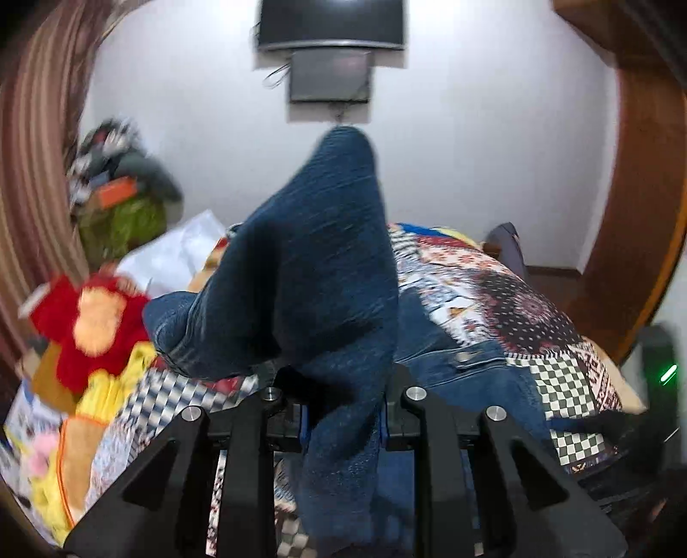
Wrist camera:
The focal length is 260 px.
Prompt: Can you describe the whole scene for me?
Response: A black gripper holds up dark blue denim over a bed with a colorful patchwork-patterned cover. To the left are a striped curtain and a cluttered pile that includes a red plush-looking item and yellow fabric. Behind the bed, a dark screen hangs on a plain pale wall, with brown woodwork on the right.

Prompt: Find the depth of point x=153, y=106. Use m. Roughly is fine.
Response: ~1.03 m

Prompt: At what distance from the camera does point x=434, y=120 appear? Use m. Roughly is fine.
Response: ~1.16 m

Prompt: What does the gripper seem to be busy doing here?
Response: It seems to be holding up and handling a piece of denim clothing over a bed.

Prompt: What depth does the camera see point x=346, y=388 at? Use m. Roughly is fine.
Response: ~0.07 m

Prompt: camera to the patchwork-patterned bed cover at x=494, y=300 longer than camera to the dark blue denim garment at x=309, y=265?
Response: yes

